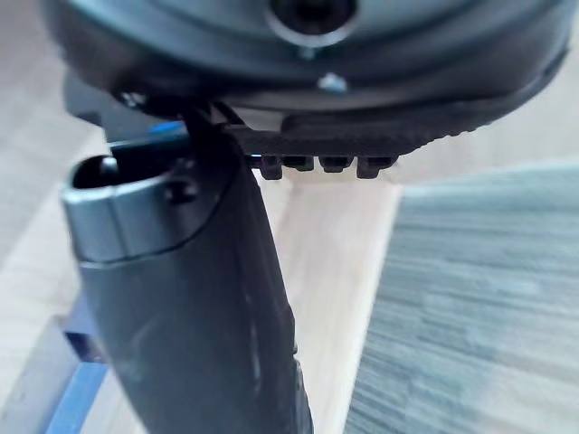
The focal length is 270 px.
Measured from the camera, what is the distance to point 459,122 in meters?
0.06

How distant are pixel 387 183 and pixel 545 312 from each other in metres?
0.41

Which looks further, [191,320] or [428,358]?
[428,358]

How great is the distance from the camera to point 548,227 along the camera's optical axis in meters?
0.51

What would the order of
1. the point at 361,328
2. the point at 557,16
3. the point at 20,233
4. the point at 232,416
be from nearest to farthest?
the point at 557,16 → the point at 232,416 → the point at 20,233 → the point at 361,328

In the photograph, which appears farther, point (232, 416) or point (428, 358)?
point (428, 358)

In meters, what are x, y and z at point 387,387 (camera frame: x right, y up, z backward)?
(0.193, -0.347, -0.571)

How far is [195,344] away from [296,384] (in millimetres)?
48

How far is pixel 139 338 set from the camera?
5.4 centimetres

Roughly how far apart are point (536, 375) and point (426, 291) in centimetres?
21.6

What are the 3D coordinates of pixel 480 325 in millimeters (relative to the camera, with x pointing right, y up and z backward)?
(351, -198, -515)

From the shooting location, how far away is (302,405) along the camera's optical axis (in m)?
0.10

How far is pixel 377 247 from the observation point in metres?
0.68

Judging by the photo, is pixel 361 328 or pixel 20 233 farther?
pixel 361 328

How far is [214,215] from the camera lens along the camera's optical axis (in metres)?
0.05

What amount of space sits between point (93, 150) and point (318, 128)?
0.66 meters

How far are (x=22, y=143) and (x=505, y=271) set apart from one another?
0.92 m

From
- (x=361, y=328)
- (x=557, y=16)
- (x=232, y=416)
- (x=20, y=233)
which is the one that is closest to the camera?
(x=557, y=16)

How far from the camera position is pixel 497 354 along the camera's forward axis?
48.4 cm

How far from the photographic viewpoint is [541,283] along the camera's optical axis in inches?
19.08

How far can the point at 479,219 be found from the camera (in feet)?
1.93

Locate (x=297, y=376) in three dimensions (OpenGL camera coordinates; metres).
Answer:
(0.001, -0.053, -0.093)

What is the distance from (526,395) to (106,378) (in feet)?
2.12
